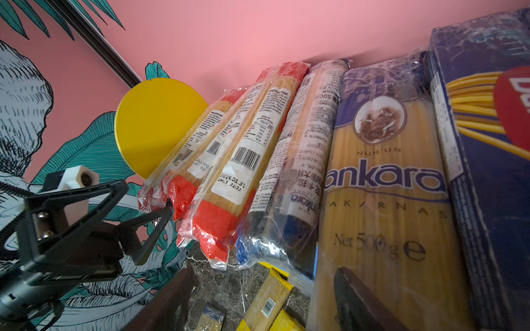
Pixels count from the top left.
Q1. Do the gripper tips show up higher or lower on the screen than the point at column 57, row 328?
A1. higher

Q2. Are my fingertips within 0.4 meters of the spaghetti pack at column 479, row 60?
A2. yep

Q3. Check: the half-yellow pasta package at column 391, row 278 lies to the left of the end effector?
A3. nope

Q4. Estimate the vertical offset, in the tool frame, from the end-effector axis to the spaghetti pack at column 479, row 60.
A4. 0.094 meters up

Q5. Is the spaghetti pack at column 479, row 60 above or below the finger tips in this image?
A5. above

